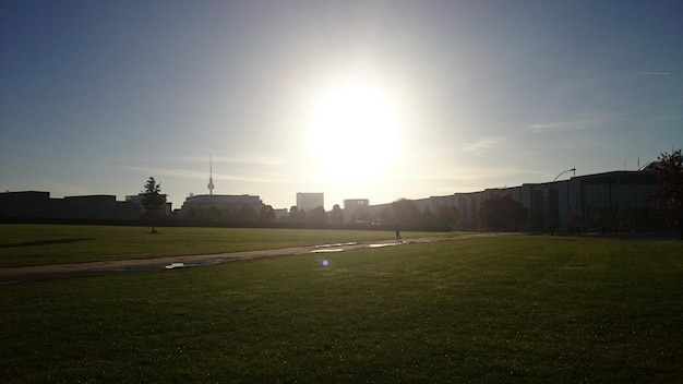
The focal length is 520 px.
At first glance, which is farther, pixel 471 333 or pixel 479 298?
pixel 479 298

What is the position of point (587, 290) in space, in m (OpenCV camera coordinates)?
(7.55, 3.03, 15.98)

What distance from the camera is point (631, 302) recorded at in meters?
13.9

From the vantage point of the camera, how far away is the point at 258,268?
24.8 metres

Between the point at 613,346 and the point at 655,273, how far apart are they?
12.6 metres

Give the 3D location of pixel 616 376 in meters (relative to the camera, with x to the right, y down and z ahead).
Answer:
(4.45, 2.98, 8.41)

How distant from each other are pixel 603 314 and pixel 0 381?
1257 cm

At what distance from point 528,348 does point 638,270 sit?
14909 millimetres

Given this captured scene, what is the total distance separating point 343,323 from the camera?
12180mm

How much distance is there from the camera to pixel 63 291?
17.4 metres

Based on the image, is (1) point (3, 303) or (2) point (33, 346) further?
(1) point (3, 303)

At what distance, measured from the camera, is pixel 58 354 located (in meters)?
10.0

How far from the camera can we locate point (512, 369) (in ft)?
28.8

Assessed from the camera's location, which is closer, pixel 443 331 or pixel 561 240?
pixel 443 331

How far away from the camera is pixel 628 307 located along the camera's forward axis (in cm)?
1329

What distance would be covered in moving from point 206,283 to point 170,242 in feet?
112

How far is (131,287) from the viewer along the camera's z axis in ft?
60.4

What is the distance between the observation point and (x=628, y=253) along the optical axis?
33.0 m

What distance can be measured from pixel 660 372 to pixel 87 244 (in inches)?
1808

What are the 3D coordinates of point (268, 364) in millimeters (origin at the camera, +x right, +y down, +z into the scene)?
(-1280, 3051, 9188)

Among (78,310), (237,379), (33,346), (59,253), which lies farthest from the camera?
(59,253)

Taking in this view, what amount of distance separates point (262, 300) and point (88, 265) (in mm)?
17020

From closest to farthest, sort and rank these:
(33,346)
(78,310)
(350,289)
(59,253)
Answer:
(33,346), (78,310), (350,289), (59,253)
